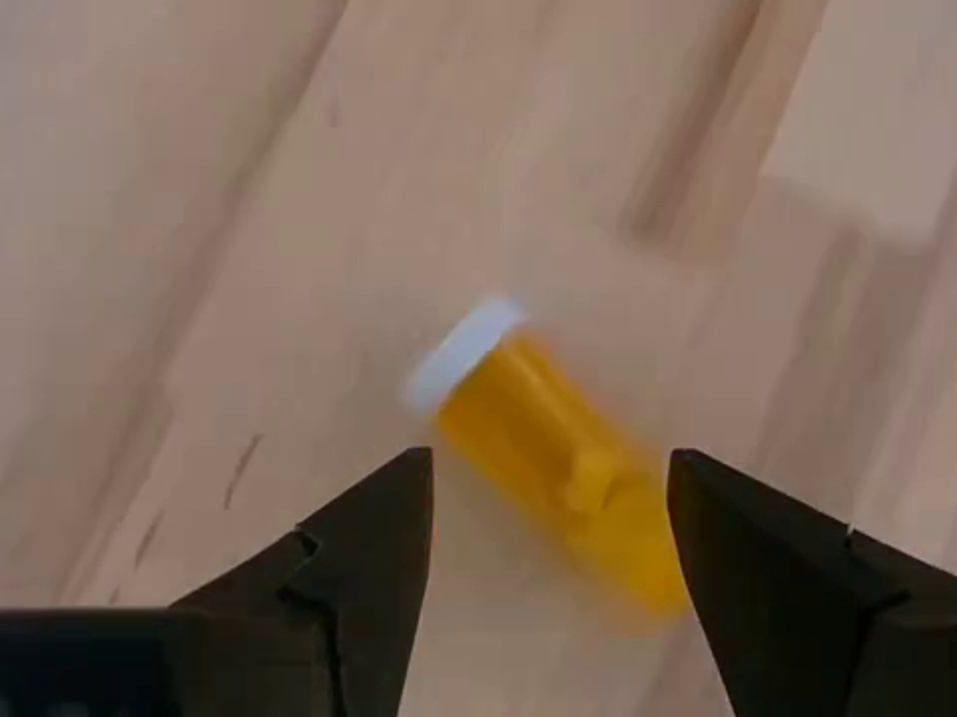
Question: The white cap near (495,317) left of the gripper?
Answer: yep

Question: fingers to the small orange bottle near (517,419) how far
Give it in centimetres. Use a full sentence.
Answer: The straight-line distance between the gripper tips and the small orange bottle near (517,419) is 1.5 centimetres.

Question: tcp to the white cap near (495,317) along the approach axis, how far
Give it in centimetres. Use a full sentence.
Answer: The axial distance from the jaws to the white cap near (495,317) is 3.0 centimetres.

